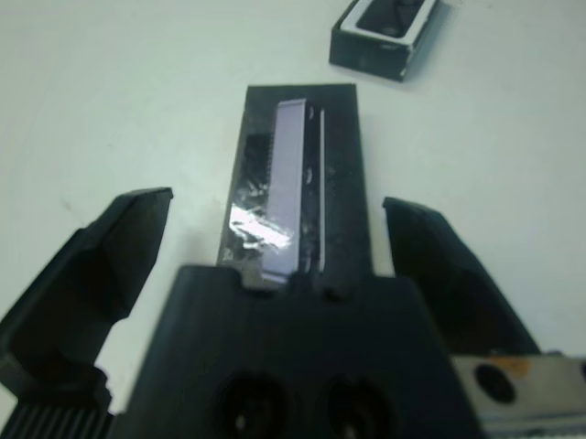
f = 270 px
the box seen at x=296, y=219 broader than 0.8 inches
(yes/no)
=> yes
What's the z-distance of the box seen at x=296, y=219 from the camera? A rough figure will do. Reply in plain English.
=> The depth at the box seen at x=296, y=219 is 4 inches.
